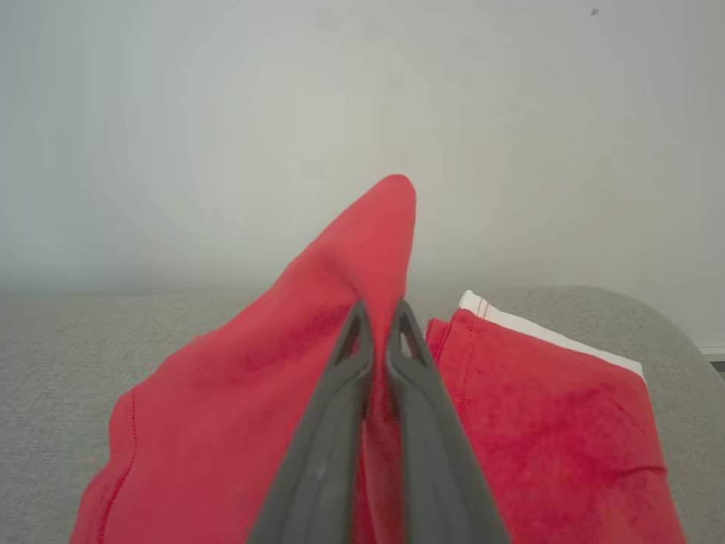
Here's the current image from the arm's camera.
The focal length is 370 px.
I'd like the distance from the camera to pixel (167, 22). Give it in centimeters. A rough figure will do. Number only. 31
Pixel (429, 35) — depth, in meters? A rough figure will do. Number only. 0.31
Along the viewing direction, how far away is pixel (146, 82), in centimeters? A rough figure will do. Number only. 34
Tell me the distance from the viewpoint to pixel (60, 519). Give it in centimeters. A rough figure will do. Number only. 17
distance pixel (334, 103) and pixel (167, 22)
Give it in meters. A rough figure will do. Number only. 0.15
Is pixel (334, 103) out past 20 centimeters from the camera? yes
